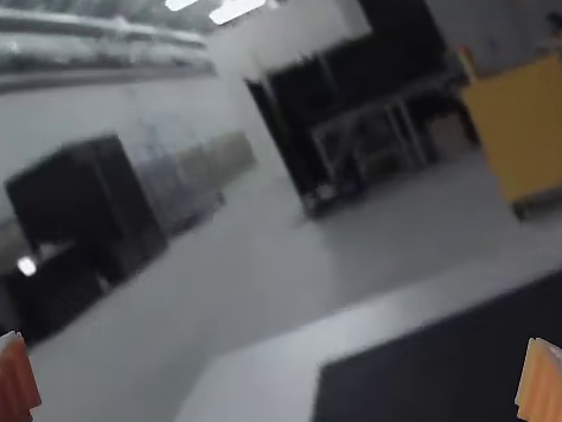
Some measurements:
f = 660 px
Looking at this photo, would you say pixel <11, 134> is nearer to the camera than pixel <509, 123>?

no

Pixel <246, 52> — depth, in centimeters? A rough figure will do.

781

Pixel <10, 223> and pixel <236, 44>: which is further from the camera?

pixel <236, 44>

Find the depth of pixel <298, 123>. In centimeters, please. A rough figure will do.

672

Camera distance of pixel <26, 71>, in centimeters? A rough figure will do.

625

